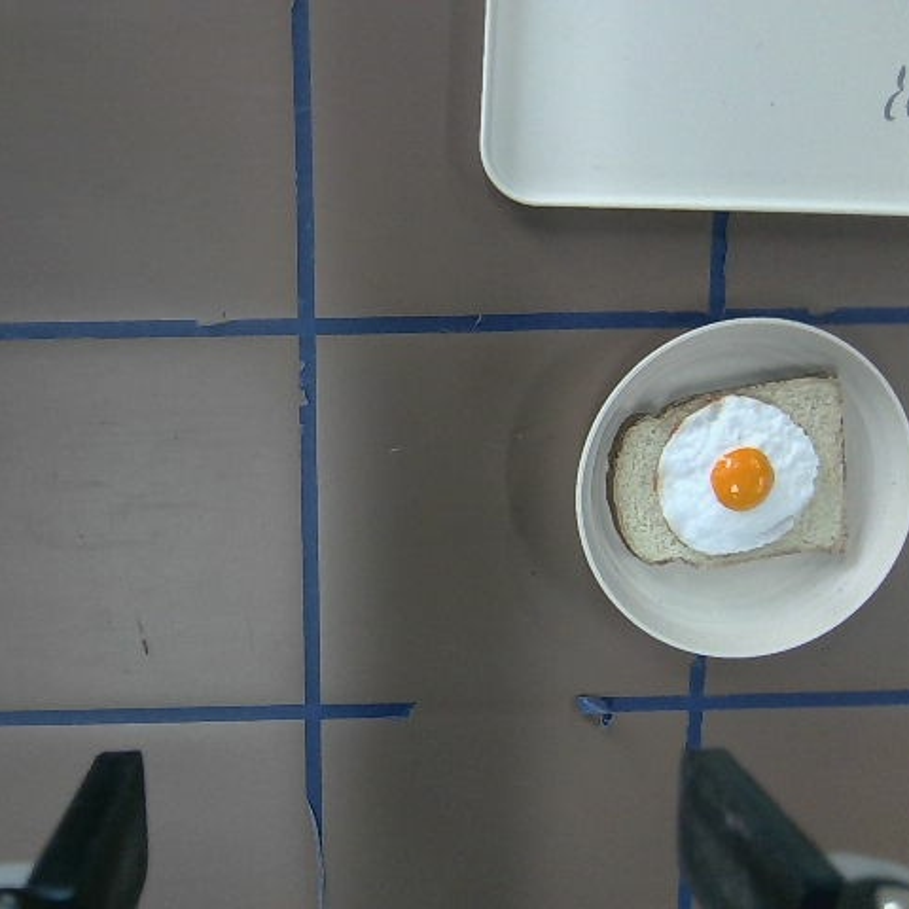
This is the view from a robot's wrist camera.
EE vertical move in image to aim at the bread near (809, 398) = up
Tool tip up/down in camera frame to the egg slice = up
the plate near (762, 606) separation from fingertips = 45 centimetres
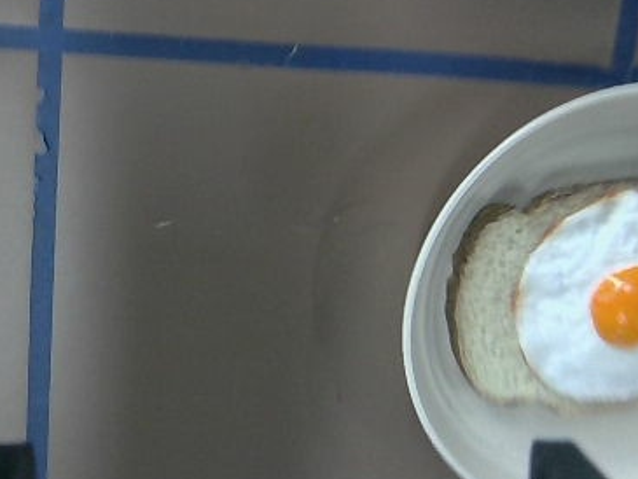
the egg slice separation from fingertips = 23 centimetres
